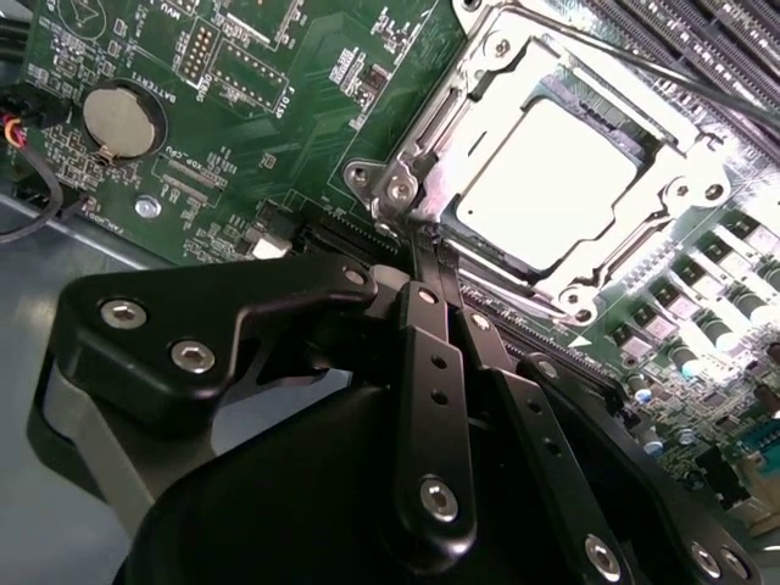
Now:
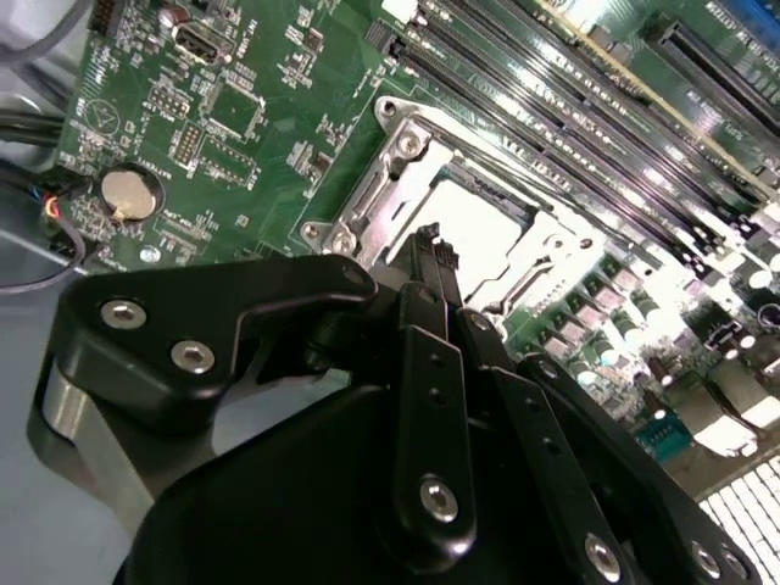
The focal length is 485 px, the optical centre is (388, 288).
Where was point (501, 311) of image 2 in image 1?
[595, 282]
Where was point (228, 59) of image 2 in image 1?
out of view
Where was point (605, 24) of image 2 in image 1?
out of view
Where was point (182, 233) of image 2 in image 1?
[189, 178]
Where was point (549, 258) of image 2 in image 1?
[666, 211]
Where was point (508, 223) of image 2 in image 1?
[621, 162]
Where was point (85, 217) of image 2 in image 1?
[64, 157]
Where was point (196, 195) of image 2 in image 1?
[208, 126]
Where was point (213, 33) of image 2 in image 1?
out of view
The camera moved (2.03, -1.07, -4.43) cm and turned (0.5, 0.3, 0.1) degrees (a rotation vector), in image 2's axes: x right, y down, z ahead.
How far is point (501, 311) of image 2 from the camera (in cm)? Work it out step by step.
In image 1: (595, 282)
Lens distortion: small
Corrected for the turn = (595, 282) rotated by (-0.5, -0.3, -0.1) degrees = (592, 286)
Parallax in x = 592 - 501 = 91 px
Pixels from centre = 592 - 388 = 204 px
Depth = (focal length * move right - pixels from centre * move ahead) / parallax = (485 * 2.03 - 204 * (-4.43)) / 91 = (984.55 - (-903.72)) / 91 = 1888.27 / 91 = 20.8 cm
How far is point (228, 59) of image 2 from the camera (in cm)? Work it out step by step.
In image 1: out of view, so can't triangulate
Depth: about 16.0 cm
